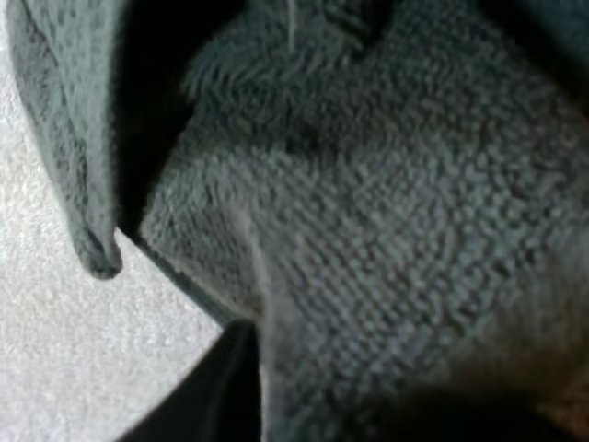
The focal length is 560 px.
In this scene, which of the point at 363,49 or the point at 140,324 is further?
the point at 140,324

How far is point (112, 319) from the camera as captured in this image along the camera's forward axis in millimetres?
200

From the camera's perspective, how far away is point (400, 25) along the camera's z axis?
0.309ft

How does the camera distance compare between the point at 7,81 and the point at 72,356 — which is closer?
the point at 72,356

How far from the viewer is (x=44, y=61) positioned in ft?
0.486

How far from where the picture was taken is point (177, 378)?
0.596ft

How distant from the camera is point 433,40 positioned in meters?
0.095

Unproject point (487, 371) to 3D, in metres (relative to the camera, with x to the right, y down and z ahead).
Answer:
(0.026, 0.020, 0.080)

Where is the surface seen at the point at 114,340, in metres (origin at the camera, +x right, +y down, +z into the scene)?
(-0.066, 0.039, 0.199)

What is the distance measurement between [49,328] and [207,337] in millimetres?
82

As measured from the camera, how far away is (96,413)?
7.93 inches

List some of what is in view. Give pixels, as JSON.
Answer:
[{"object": "towel", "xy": [368, 231]}]

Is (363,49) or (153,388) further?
(153,388)

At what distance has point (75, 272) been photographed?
8.39 inches

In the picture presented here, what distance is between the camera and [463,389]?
0.081 meters

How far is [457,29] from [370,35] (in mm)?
15

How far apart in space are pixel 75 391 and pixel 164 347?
4.9 cm

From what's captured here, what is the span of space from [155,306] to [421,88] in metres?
0.128
